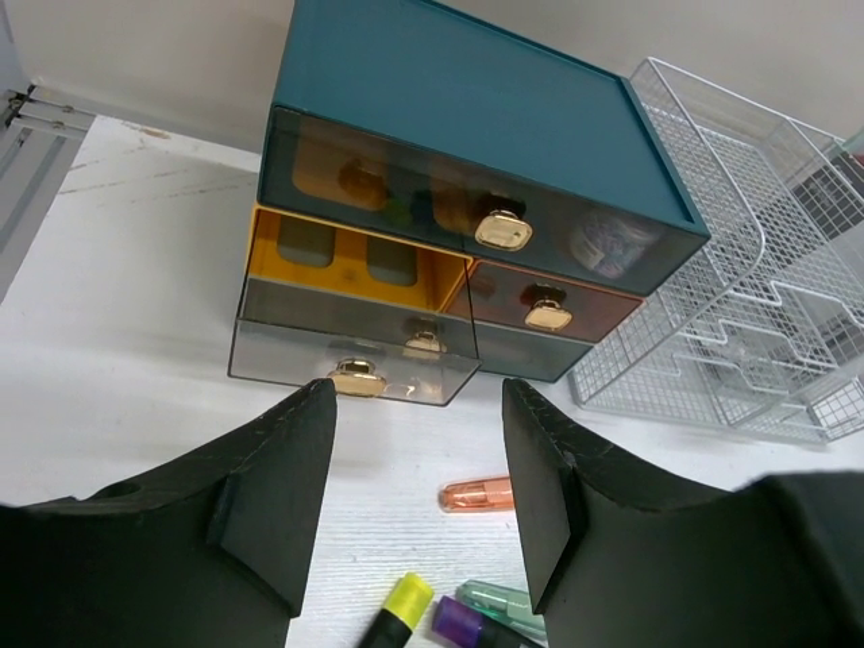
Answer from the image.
After a quarter turn clockwise of the image, which of the brass drawer knob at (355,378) or the yellow cap at (409,600) lies closer to the left edge?
The yellow cap.
In a left-right flipped copy of this image, is the brass drawer knob to the left or right of the gripper?
Right.
